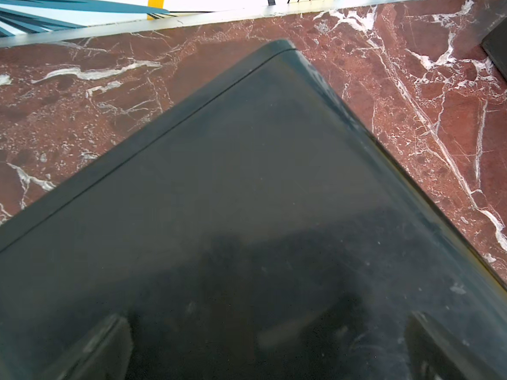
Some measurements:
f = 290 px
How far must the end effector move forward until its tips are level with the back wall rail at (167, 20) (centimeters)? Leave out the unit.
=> 33.2
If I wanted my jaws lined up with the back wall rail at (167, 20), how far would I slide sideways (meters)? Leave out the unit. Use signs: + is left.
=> 0.123
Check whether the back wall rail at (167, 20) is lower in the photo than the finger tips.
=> no
